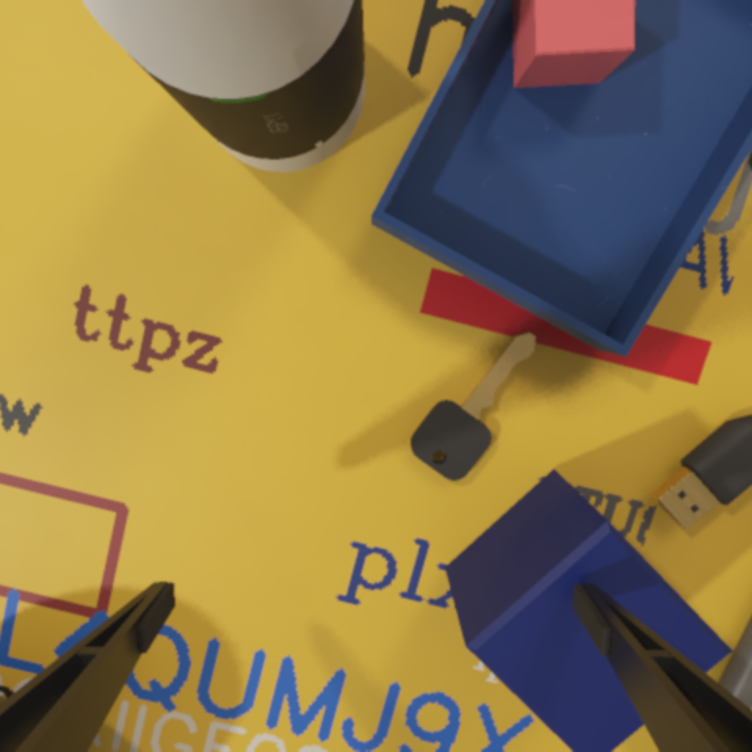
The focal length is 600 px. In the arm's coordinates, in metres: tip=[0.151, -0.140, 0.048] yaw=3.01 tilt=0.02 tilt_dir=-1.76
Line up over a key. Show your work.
Key: pixel (462, 420)
Where the gripper would land: (373, 519)
Error right in the image ≈ 0.023 m
Error up in the image ≈ 0.029 m
Image right, in the arm's axes = (cos(yaw), sin(yaw)) = (cos(3.01), sin(3.01)) = (-0.991, 0.131)
Image up, in the arm's axes = (-sin(yaw), cos(yaw)) = (-0.131, -0.991)
Move = error right × image right + error up × image up = 0.023 × (-0.991, 0.131) + 0.029 × (-0.131, -0.991) = (-0.027, -0.026) m
New position = tip + move = (0.151, -0.140) + (-0.027, -0.026) = (0.124, -0.166) m
Distance to move = √((-0.027)² + (-0.026)²) = 0.037 m
Lined up before the move (within 0.02 m)? 0.037 ≥ 0.02, so no
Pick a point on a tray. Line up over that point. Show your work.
Tray: pixel (594, 159)
Where the gripper would land: (373, 519)
Error right in the image ≈ 0.056 m
Error up in the image ≈ 0.098 m
Image right, in the arm's axes = (cos(yaw), sin(yaw)) = (cos(3.01), sin(3.01)) = (-0.991, 0.131)
Image up, in the arm's axes = (-sin(yaw), cos(yaw)) = (-0.131, -0.991)
Move = error right × image right + error up × image up = 0.056 × (-0.991, 0.131) + 0.098 × (-0.131, -0.991) = (-0.068, -0.090) m
New position = tip + move = (0.151, -0.140) + (-0.068, -0.090) = (0.083, -0.230) m
Distance to move = √((-0.068)² + (-0.090)²) = 0.113 m
Lined up before the move (within 0.02 m)? 0.113 ≥ 0.02, so no
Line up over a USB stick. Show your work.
USB stick: pixel (719, 469)
Where the gripper would land: (373, 519)
Error right in the image ≈ 0.090 m
Error up in the image ≈ 0.018 m
Image right, in the arm's axes = (cos(yaw), sin(yaw)) = (cos(3.01), sin(3.01)) = (-0.991, 0.131)
Image up, in the arm's axes = (-sin(yaw), cos(yaw)) = (-0.131, -0.991)
Move = error right × image right + error up × image up = 0.090 × (-0.991, 0.131) + 0.018 × (-0.131, -0.991) = (-0.092, -0.006) m
New position = tip + move = (0.151, -0.140) + (-0.092, -0.006) = (0.059, -0.146) m
Distance to move = √((-0.092)² + (-0.006)²) = 0.092 m
Lined up before the move (within 0.02 m)? 0.092 ≥ 0.02, so no
